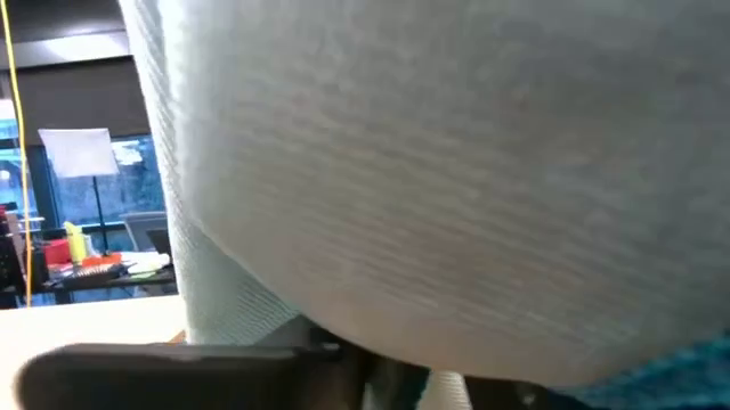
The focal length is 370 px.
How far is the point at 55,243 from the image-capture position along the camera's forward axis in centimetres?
220.2

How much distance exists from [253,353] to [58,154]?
392.4 centimetres

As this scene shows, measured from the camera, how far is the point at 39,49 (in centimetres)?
294.4

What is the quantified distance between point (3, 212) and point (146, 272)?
2.268 feet

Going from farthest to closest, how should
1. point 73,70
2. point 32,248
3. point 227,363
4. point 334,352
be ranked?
point 73,70
point 32,248
point 334,352
point 227,363

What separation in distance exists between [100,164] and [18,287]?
5.601ft

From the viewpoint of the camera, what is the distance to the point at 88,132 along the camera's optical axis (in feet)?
10.102

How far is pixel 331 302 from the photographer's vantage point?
61mm

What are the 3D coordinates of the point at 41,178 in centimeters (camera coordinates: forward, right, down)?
(315.7, -282.5, -26.4)

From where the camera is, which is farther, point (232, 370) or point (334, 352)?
point (334, 352)

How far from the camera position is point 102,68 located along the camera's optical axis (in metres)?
3.208

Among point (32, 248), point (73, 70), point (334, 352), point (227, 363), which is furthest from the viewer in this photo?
point (73, 70)

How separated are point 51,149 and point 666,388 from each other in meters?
3.949

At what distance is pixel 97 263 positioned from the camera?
6.795 feet

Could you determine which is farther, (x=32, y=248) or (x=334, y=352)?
(x=32, y=248)

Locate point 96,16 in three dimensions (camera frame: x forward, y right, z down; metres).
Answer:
(2.925, -2.178, -1.542)

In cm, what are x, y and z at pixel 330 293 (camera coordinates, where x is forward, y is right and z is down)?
(6.0, -0.6, 1.4)

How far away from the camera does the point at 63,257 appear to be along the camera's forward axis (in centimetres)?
219.9

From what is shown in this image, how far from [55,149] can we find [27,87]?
63.8cm

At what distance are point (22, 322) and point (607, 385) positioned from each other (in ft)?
4.502

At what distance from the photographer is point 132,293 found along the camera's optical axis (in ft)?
6.087

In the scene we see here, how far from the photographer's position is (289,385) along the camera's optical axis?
0.118ft
